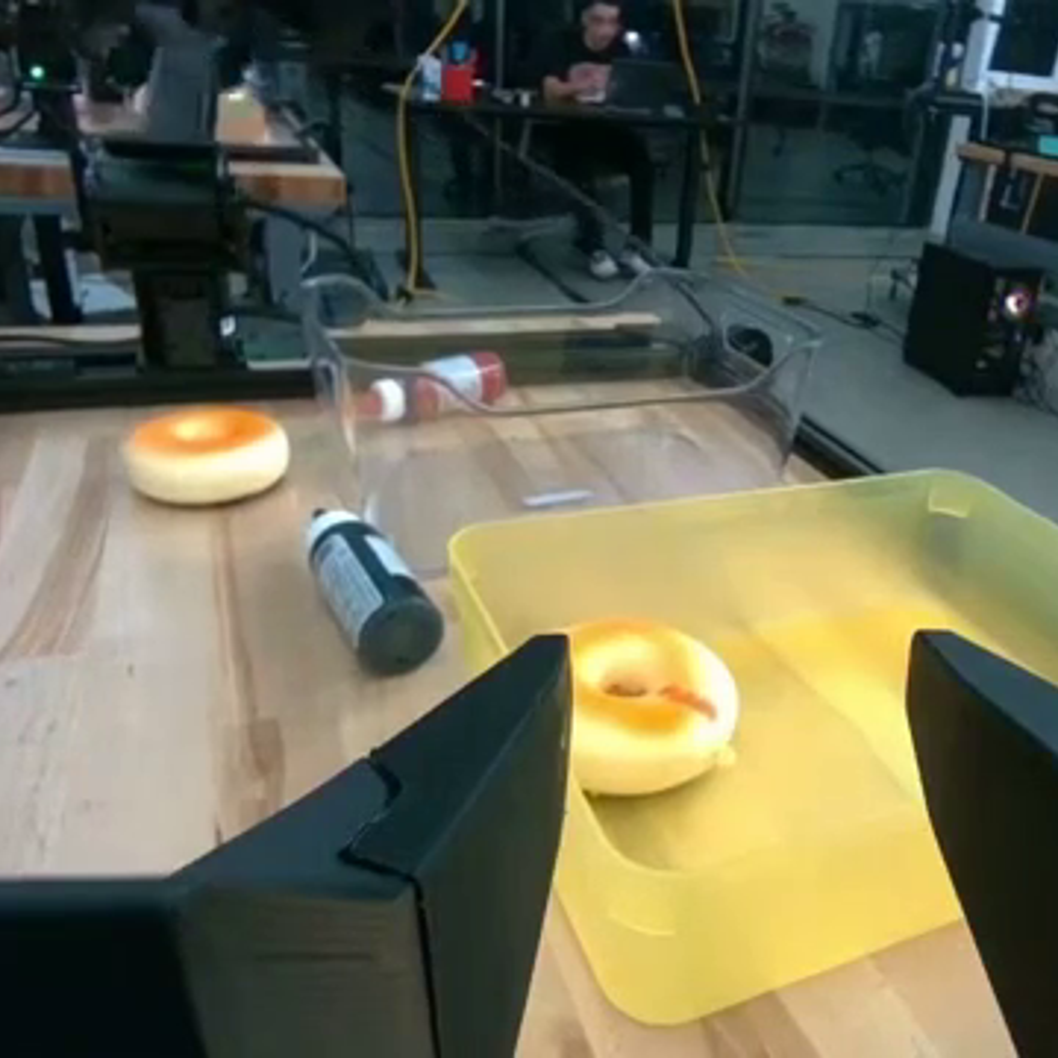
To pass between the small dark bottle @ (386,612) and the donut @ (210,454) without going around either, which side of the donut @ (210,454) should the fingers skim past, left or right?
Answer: Right.
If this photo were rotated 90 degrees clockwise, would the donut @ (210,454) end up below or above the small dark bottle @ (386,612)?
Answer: Above.
